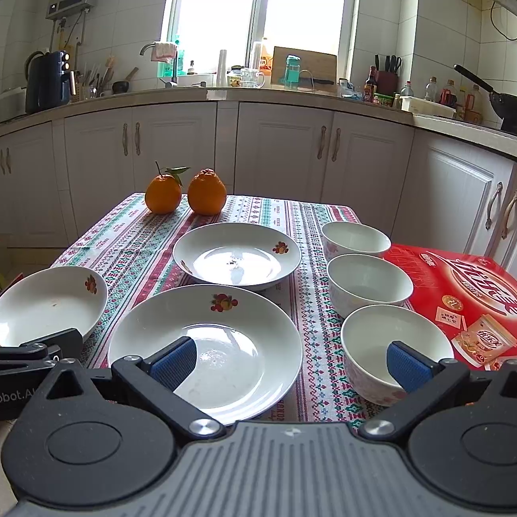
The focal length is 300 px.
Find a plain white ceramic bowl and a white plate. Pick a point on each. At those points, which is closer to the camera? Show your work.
Plain white ceramic bowl: pixel (370, 329), depth ≈ 29.4 cm
White plate: pixel (246, 255), depth ≈ 45.8 cm
Comparison: 29.4 < 45.8
Answer: plain white ceramic bowl
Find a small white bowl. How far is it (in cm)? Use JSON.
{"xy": [363, 239], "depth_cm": 48.5}
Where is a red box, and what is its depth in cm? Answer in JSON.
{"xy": [489, 318], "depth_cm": 40.9}
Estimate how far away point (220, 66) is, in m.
1.245
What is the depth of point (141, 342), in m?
0.266
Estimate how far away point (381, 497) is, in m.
0.037
